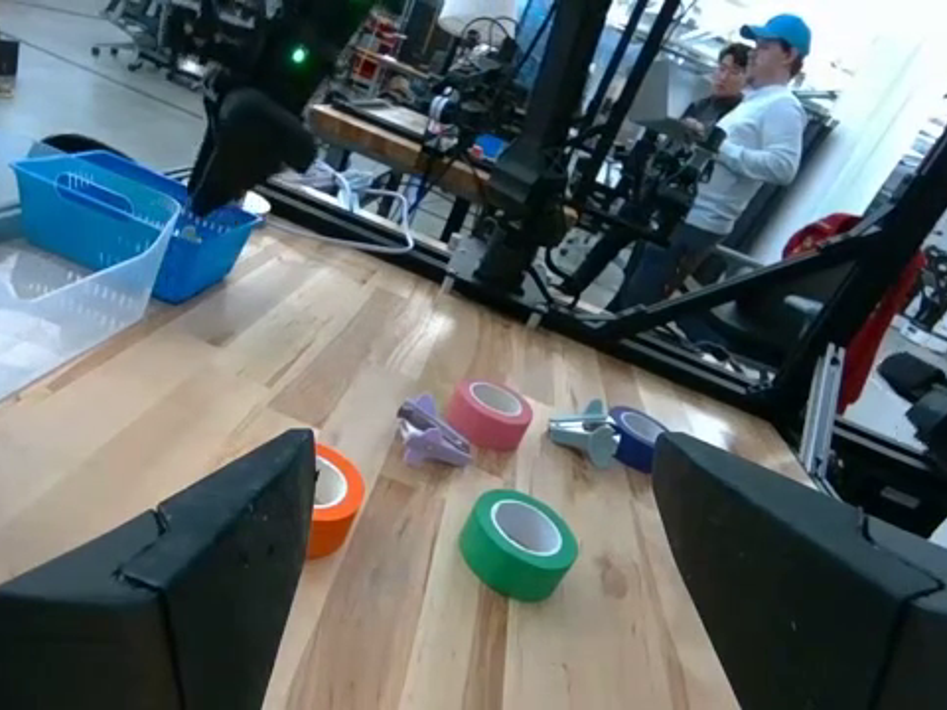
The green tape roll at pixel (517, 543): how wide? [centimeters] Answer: 5.9 cm
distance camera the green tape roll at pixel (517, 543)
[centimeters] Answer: 36.1 cm
